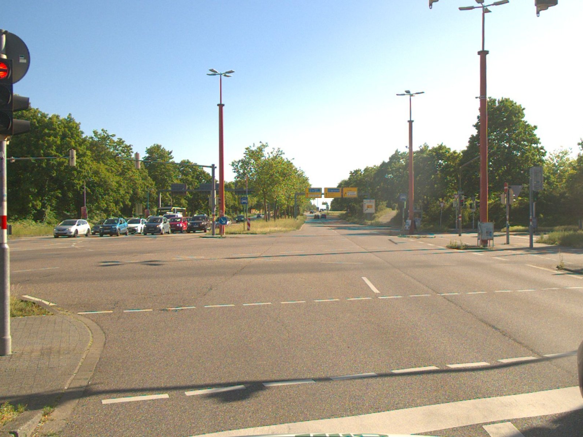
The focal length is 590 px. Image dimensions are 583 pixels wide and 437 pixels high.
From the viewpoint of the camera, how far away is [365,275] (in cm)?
1571

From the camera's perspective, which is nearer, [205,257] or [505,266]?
[505,266]

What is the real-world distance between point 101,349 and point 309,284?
6.98 meters

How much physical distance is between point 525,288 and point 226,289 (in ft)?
21.9

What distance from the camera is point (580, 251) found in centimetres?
2559

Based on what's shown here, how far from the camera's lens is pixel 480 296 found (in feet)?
38.4

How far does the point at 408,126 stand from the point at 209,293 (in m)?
45.4

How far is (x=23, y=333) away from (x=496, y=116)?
64.1 metres

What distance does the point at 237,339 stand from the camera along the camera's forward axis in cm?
782

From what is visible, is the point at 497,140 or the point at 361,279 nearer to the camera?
the point at 361,279

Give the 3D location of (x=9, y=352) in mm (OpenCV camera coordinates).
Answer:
(-3171, 1434, 6730)

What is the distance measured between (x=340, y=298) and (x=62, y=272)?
8.84m

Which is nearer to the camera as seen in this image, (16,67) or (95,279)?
(16,67)

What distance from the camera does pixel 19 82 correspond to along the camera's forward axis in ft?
22.2

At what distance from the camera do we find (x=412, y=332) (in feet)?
26.1

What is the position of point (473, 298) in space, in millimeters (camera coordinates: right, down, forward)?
(3602, 1496, 11511)

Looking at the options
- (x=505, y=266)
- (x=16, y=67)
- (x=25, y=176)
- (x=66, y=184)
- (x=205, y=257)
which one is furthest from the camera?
(x=66, y=184)

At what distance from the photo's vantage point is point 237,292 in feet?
39.8

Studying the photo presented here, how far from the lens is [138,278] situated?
49.1 ft

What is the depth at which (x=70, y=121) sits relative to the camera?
6615 cm

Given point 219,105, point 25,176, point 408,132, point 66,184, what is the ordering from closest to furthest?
point 219,105, point 408,132, point 25,176, point 66,184

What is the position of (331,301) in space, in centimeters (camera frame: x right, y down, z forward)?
(75, 149, 1104)

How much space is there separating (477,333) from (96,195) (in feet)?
239
